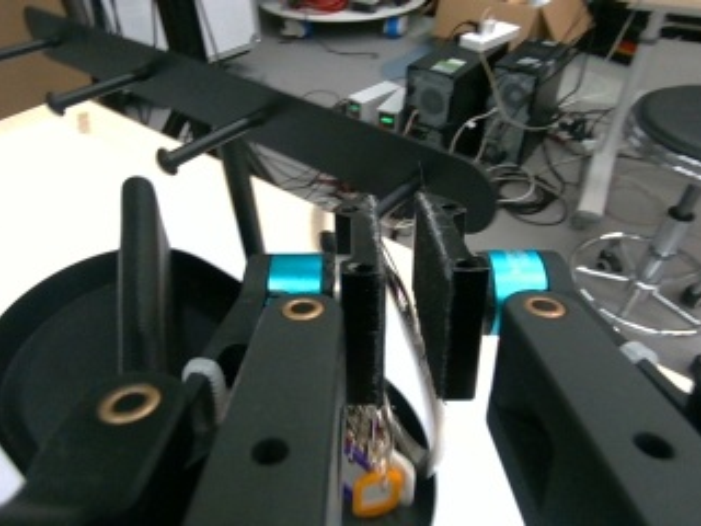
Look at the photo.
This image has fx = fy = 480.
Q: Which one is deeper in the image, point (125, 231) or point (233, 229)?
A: point (233, 229)
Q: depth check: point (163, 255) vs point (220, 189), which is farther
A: point (220, 189)
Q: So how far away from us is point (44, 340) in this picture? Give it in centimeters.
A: 32.6
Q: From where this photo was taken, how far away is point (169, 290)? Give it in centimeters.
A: 26.8
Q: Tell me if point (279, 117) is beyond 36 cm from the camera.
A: no
